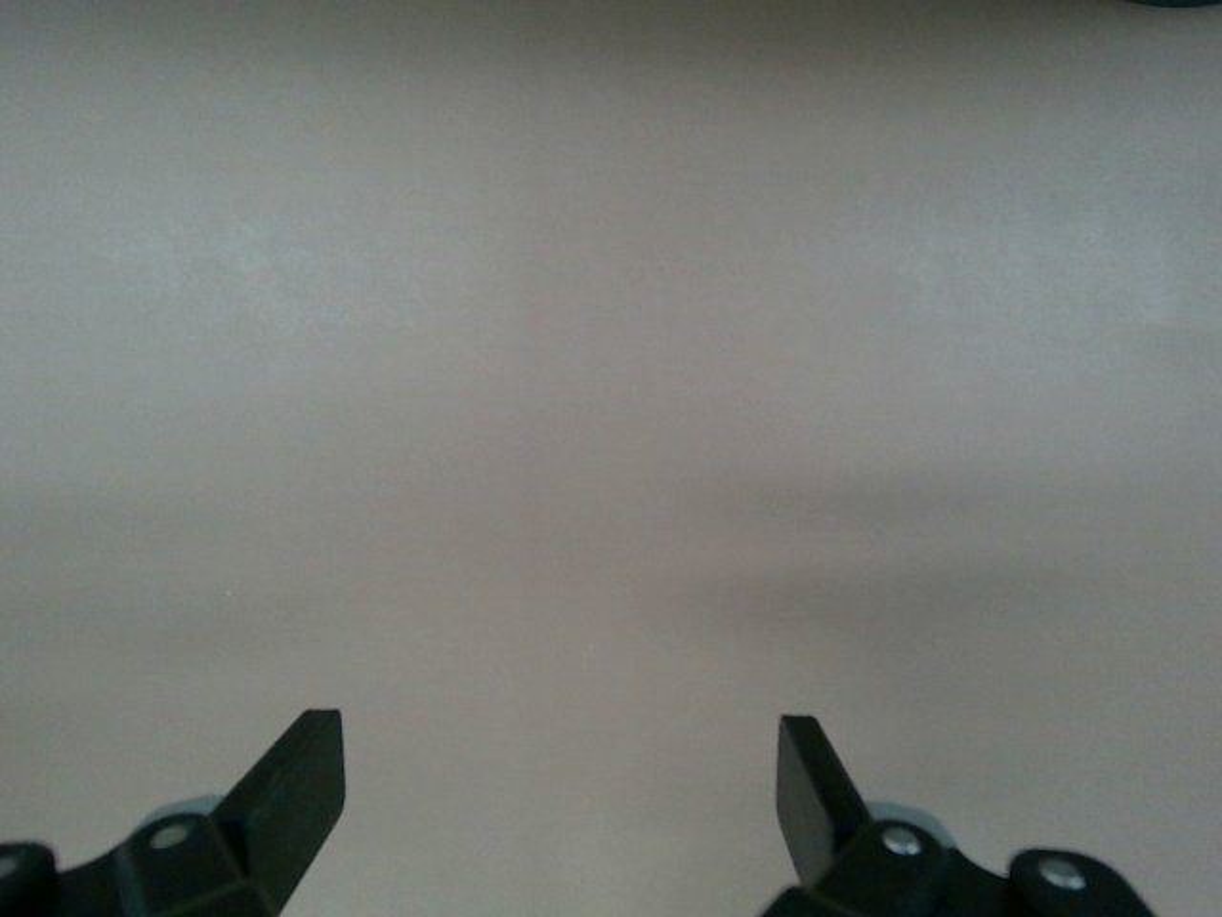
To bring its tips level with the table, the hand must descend 39.3 centimeters.
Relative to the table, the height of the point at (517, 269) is 0.0 centimeters.
